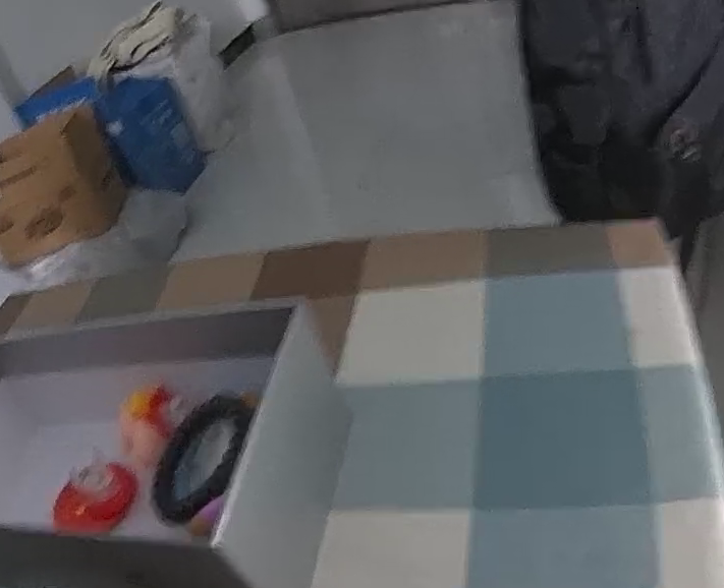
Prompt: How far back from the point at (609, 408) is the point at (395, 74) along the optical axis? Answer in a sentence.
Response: The point at (395, 74) sits 1.542 m further back.

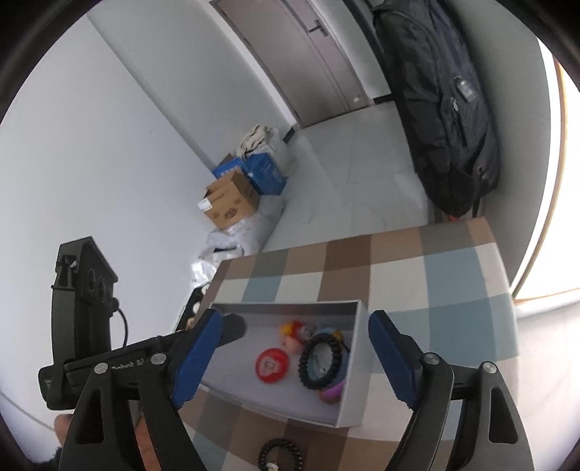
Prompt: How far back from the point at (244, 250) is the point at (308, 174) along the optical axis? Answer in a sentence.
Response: The point at (308, 174) sits 0.326 m further back.

